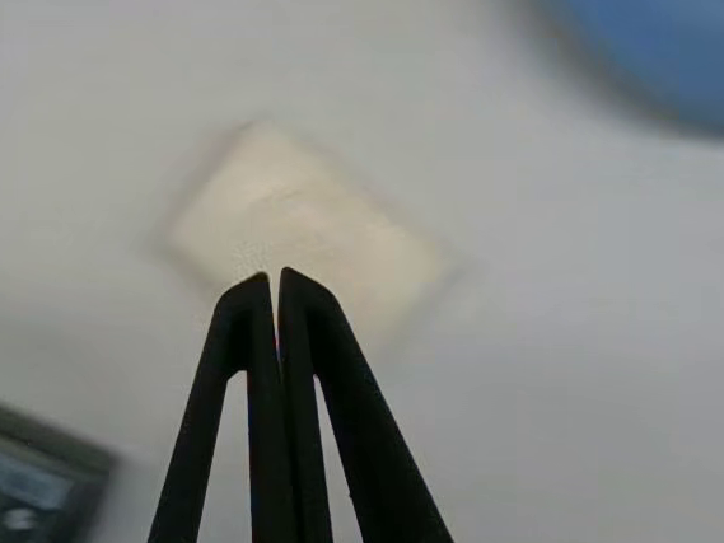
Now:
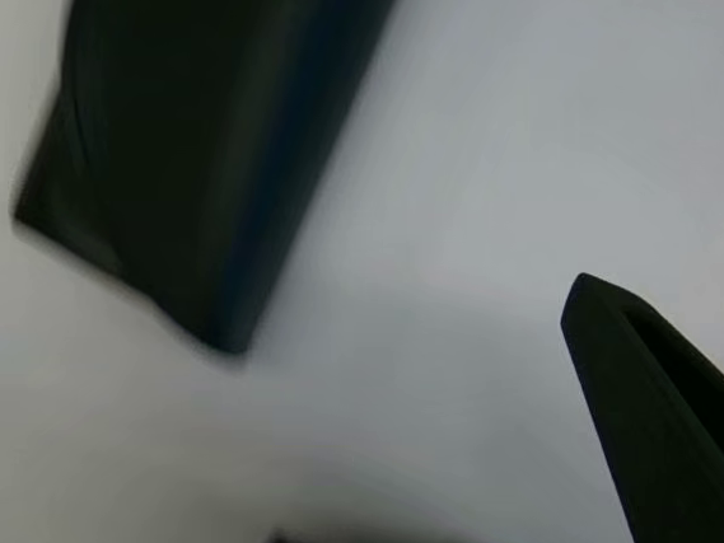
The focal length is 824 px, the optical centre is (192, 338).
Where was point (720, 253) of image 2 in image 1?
[20, 212]
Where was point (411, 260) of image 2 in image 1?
out of view
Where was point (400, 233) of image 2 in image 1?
out of view
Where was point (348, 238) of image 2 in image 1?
out of view
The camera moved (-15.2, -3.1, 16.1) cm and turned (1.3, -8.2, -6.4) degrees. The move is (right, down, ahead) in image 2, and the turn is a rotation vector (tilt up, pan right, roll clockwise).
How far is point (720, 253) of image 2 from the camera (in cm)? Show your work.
In image 1: (20, 212)
Lens distortion: small
Without the rotation = (20, 212) rotated by (-1.3, 8.2, 6.4) degrees = (154, 222)
Shift in x = 154 - 720 = -566 px
Pixels from centre = 154 - 192 = -38 px
Depth = (focal length * move right - pixels from centre * move ahead) / shift = (824 * (-15.2) - (-38) * 16.1) / (-566) = (-12524.8 - (-611.8)) / (-566) = -11913 / (-566) = 21.0 cm
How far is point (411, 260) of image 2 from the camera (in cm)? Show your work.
In image 1: out of view, so can't triangulate
Estimated depth ~ 22.6 cm
